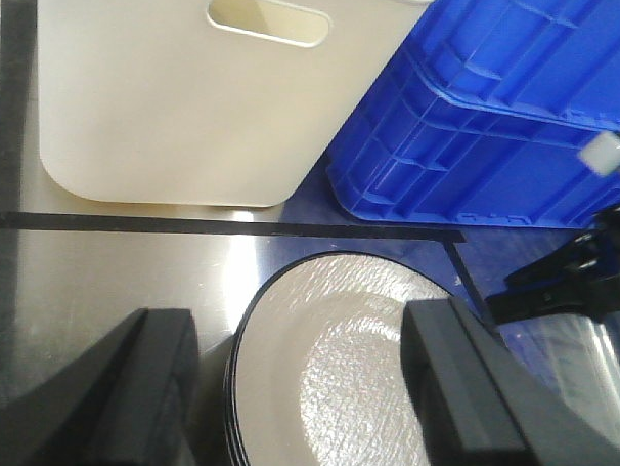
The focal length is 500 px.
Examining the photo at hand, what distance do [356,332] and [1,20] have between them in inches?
18.62

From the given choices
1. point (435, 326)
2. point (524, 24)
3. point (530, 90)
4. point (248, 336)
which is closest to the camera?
point (435, 326)

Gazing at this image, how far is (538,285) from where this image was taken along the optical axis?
1.433 feet

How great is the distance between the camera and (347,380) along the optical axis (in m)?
0.35

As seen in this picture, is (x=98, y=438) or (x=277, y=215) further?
(x=277, y=215)

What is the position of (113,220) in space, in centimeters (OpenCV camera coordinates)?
(-15.8, -1.0, 40.2)

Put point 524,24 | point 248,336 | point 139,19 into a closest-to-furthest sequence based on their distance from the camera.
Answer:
point 139,19
point 248,336
point 524,24

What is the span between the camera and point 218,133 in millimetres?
360

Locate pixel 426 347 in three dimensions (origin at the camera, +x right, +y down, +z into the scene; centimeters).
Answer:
(2.1, 2.1, 9.3)

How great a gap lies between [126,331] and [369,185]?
0.41m

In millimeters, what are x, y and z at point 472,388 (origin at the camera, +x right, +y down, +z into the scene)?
(26, 25, 82)

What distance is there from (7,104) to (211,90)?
0.23 m

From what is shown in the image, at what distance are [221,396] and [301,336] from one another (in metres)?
0.07

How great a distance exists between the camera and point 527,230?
640 mm

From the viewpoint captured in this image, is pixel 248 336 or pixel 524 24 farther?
pixel 524 24

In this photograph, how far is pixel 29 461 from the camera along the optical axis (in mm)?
63

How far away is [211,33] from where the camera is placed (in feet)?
0.94

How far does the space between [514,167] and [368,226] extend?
162 millimetres

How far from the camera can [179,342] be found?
9.7cm

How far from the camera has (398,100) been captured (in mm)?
435

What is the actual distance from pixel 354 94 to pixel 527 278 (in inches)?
8.97

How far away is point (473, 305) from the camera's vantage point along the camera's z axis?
1.696 ft

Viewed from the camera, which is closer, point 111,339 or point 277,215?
point 111,339
